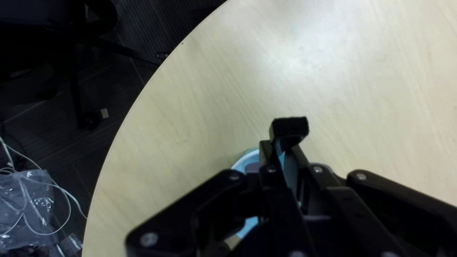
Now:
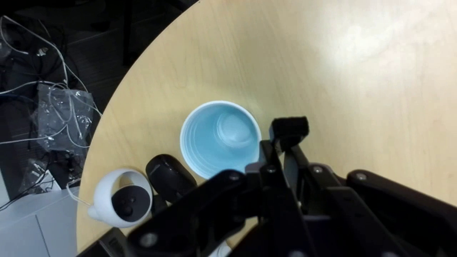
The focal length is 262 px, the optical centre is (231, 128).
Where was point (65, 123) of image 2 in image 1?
[21, 212]
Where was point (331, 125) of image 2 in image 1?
[358, 138]
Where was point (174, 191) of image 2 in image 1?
out of view
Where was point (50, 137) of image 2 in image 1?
[4, 235]
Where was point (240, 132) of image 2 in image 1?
hidden
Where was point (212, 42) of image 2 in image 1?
[207, 82]
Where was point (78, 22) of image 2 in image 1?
[20, 95]
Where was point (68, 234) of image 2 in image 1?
out of view
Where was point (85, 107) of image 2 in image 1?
[41, 187]
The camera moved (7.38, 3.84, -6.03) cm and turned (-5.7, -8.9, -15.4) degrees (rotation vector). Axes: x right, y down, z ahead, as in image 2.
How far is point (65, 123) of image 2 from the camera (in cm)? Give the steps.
In image 1: (21, 212)
Lens distortion: small
Corrected for the turn = (21, 212) rotated by (5.7, 8.9, 15.4) degrees = (74, 131)
Parallax in x = 74 - 65 = 9 px, too small to triangulate
Estimated depth ≈ 124.7 cm
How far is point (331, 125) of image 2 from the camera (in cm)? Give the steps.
In image 1: (358, 138)
Lens distortion: small
Corrected for the turn = (358, 138) rotated by (5.7, 8.9, 15.4) degrees = (407, 154)
Parallax in x = 407 - 331 = 76 px
Pixels from centre = 407 - 231 = 176 px
Depth = (focal length × move right - pixels from centre × move ahead) / parallax = (262 × 7.38 - 176 × (-6.03)) / 76 = (1933.56 - (-1061.28)) / 76 = 2994.84 / 76 = 39.4 cm
